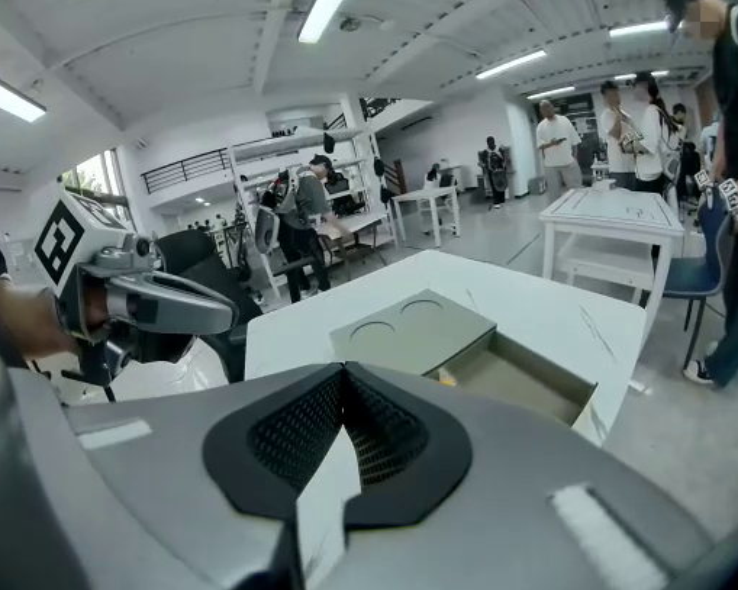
Seen from the camera, the spot at pixel x=239, y=273 lies at a depth of 265cm.
Of the pair the spot at pixel x=238, y=151 and the box at x=428, y=328, the one farther out is the spot at pixel x=238, y=151.
The distance of the box at x=428, y=328 from the spot at pixel x=466, y=313 is about 8cm.
The spot at pixel x=239, y=273 and the spot at pixel x=222, y=286 are 198cm apart.
The distance from the spot at pixel x=238, y=94 to the spot at pixel x=477, y=70 is 435cm.
